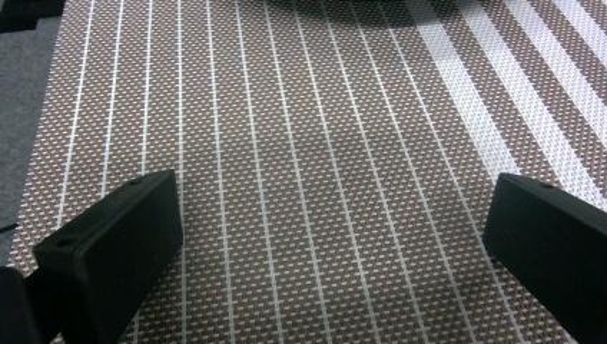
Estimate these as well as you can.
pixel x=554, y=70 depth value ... 5 inches.
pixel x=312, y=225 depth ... 4 inches.
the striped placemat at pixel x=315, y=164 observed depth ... 4 inches.
